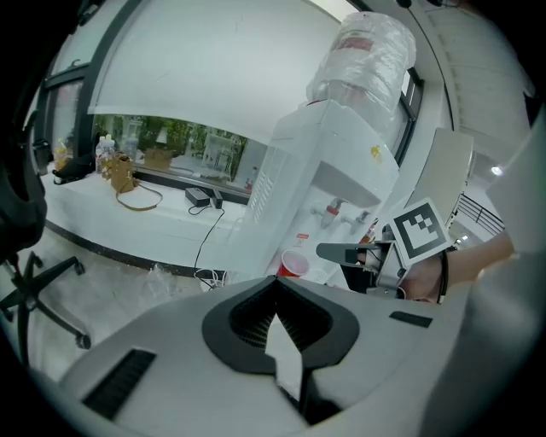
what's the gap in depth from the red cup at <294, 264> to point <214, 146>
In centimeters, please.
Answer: 41.6 cm
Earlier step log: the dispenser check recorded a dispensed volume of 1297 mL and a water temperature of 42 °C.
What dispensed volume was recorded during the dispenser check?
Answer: The recorded dispensed volume was 1297 mL.
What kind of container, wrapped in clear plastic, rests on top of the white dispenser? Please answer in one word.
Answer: Bottle
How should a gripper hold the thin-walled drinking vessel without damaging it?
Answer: It should close gently around the sides and keep the vessel upright, so that it is neither crushed nor spilled.
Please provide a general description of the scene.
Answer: The view is a wide-angle image of a bright indoor area with a water dispenser, a window with a pale blind, and a white ledge holding various items. A person's arm is visible on the right beside a device bearing a black-and-white square marker, and part of a wheeled chair is on the left. Part of the gripper occupies the foreground.
